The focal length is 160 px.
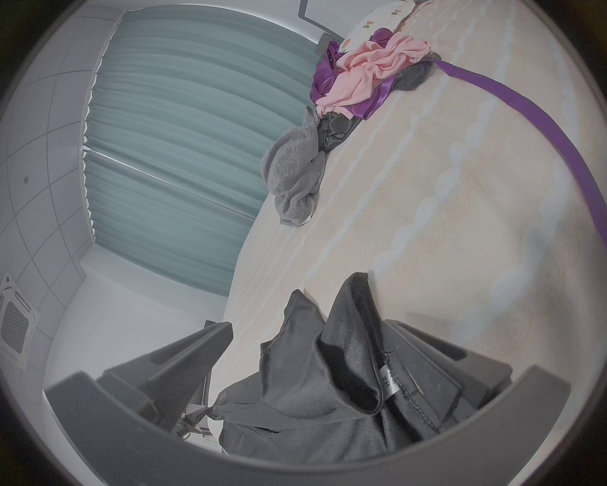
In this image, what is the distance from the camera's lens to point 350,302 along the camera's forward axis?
0.114 meters

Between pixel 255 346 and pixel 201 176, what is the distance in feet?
5.308

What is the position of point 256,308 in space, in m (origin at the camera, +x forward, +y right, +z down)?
(0.398, -0.119, 0.168)

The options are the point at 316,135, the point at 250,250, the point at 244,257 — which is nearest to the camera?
the point at 316,135

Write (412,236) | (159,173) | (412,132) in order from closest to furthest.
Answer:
(412,236) < (412,132) < (159,173)

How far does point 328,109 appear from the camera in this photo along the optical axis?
0.294 m

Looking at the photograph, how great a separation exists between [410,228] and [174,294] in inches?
114.56

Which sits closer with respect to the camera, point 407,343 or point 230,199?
point 407,343

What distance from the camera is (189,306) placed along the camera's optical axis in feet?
6.787

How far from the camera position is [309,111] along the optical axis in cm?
33.8

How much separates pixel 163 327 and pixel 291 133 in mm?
2690

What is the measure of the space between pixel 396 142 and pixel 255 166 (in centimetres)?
147.8

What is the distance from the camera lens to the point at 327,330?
12.4 centimetres

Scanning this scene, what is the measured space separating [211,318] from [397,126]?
281.2cm

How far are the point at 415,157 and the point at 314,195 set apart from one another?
0.698ft

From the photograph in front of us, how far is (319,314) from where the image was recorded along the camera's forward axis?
0.173 metres

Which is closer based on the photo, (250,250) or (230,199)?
(250,250)

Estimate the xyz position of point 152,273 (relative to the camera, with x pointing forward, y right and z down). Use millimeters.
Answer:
(1998, -2369, 487)

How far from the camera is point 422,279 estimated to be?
0.309 feet

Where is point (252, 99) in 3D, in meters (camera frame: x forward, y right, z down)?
(1.035, -0.411, -1.167)

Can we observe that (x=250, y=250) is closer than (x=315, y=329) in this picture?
No

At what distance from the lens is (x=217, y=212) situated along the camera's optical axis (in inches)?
64.07

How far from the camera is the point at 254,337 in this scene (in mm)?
340
